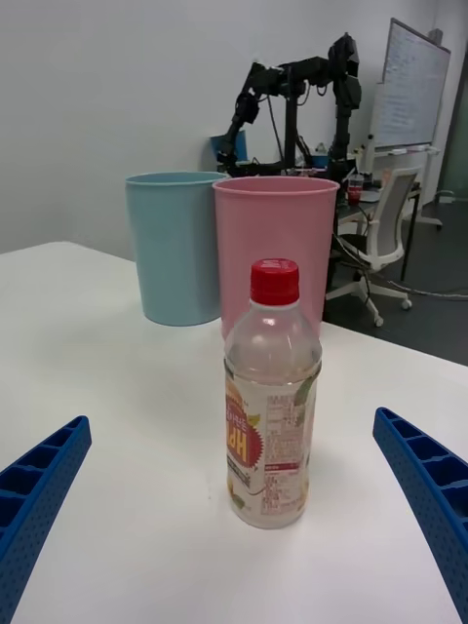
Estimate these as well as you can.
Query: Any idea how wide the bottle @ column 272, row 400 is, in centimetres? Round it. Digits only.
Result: 6
